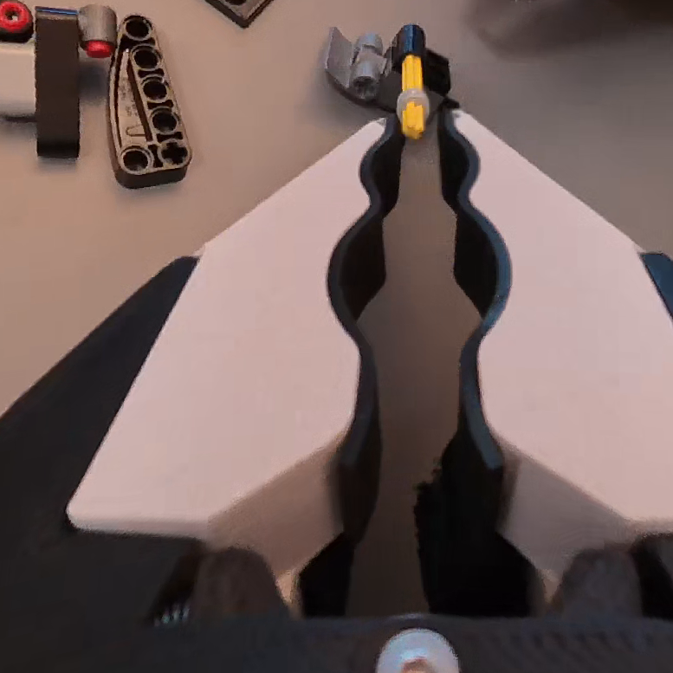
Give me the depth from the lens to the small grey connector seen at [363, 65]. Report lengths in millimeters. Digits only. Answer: 159
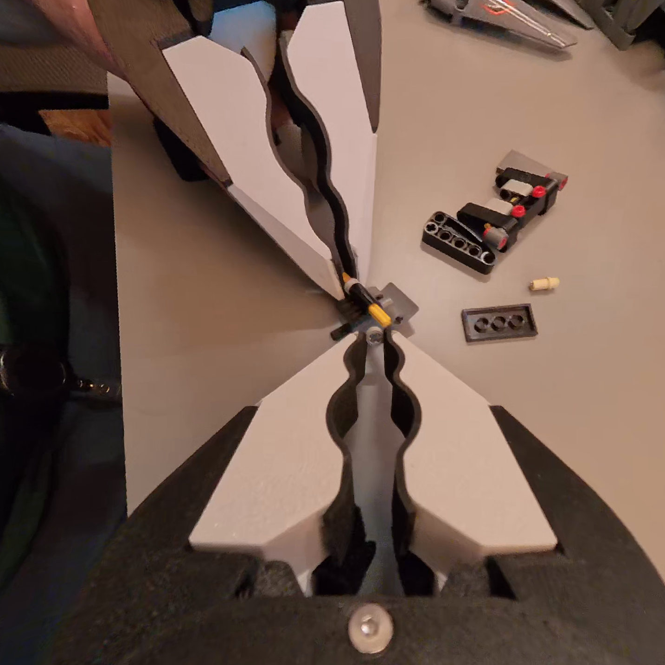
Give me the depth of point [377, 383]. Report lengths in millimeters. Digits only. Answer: 163
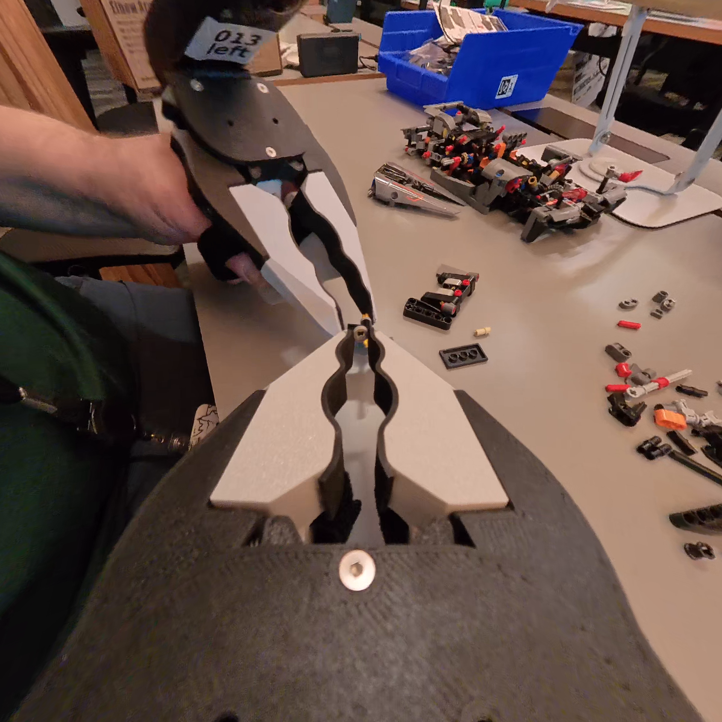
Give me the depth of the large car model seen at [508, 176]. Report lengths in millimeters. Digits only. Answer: 307
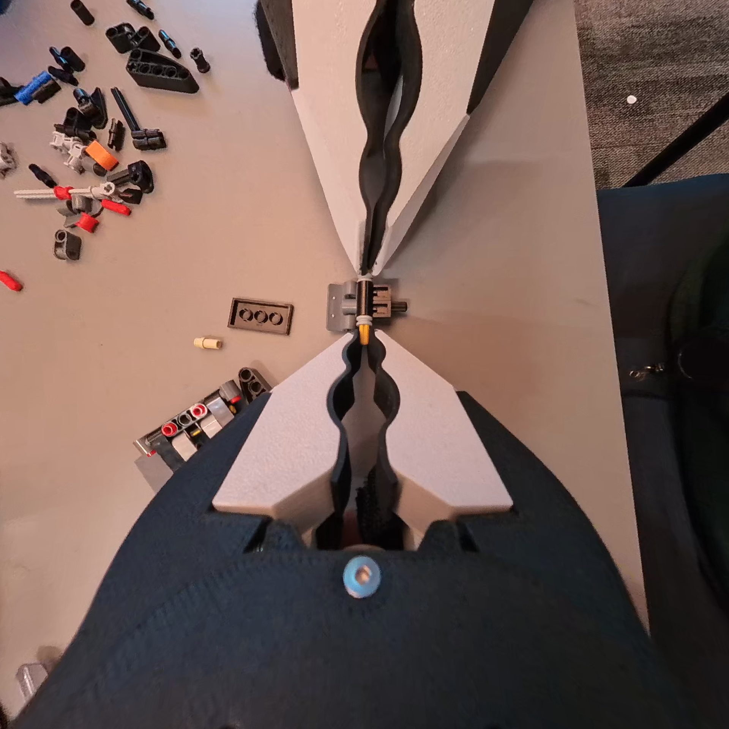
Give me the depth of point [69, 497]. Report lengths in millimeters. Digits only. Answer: 157
